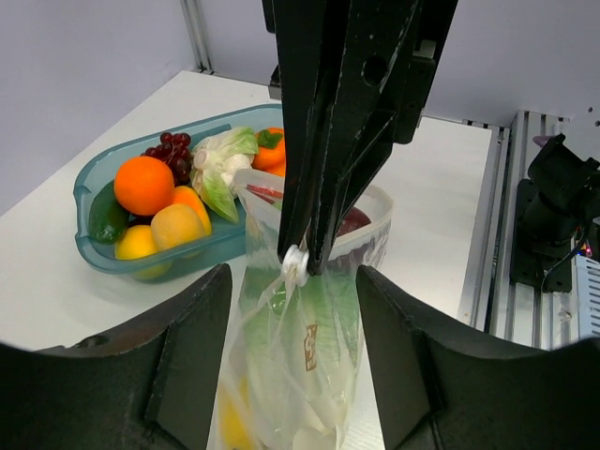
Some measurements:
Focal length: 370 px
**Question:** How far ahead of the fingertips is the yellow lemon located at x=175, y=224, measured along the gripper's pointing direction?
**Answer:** About 7.9 inches.

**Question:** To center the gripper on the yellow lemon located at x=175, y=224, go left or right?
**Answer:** Left.

